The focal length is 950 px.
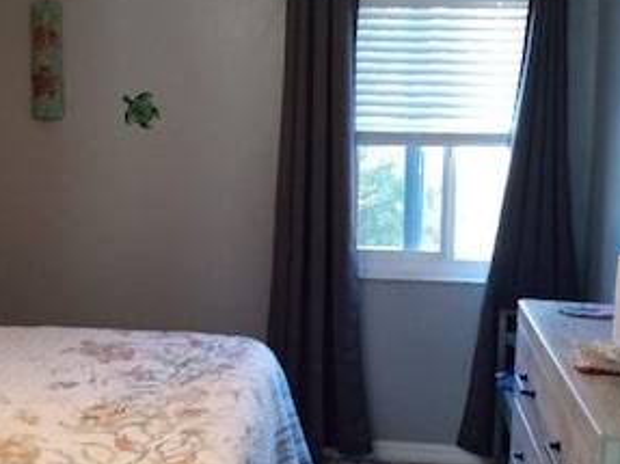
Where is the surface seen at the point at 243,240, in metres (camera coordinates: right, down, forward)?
(-0.29, 0.04, 4.04)

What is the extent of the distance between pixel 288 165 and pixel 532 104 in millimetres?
992

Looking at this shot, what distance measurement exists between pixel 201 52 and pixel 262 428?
71.1 inches

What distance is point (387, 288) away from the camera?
407cm

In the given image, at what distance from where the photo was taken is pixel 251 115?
13.0 ft

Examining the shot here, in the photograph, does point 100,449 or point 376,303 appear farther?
point 376,303

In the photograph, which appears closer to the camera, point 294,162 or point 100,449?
point 100,449

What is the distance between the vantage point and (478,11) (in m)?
3.92

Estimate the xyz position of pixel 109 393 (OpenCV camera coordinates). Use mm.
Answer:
(-581, 467, 2742)

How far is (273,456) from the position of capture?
2.79m

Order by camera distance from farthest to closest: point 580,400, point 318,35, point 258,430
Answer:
1. point 318,35
2. point 258,430
3. point 580,400

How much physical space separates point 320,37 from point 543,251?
4.03ft

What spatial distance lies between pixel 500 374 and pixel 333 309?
0.71 meters

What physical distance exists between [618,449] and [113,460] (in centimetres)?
113

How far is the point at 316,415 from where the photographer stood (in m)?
3.96

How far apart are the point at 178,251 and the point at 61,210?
54 cm

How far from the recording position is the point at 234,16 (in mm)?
3904

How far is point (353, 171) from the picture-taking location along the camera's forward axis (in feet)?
12.8

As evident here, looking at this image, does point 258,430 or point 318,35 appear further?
point 318,35

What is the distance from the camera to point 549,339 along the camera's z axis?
8.53ft

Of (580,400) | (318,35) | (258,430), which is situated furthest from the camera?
(318,35)

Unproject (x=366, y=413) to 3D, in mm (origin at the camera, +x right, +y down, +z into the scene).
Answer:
(230, 755, 4055)

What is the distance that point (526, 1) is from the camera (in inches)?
153
